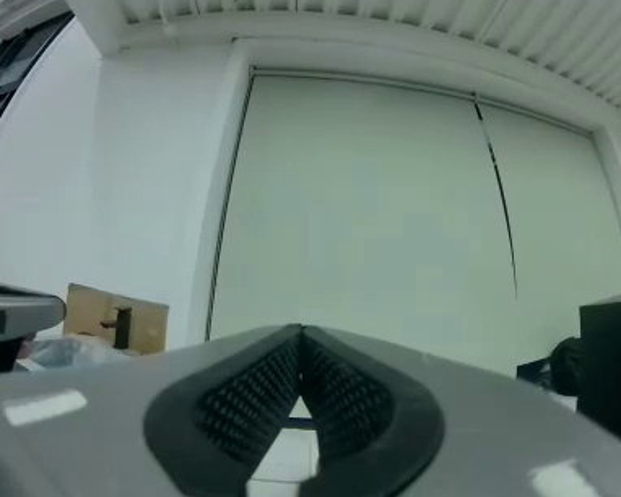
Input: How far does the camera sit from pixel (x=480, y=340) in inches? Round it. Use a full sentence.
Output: In this image, the depth of pixel (x=480, y=340) is roughly 47 inches.
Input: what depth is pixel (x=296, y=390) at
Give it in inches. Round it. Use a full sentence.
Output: In this image, the depth of pixel (x=296, y=390) is roughly 4 inches.
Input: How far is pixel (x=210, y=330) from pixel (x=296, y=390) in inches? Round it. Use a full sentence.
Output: A straight line from pixel (x=210, y=330) to pixel (x=296, y=390) would be 46 inches long.
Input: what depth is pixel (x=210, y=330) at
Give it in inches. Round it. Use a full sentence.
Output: The camera depth at pixel (x=210, y=330) is 45 inches.
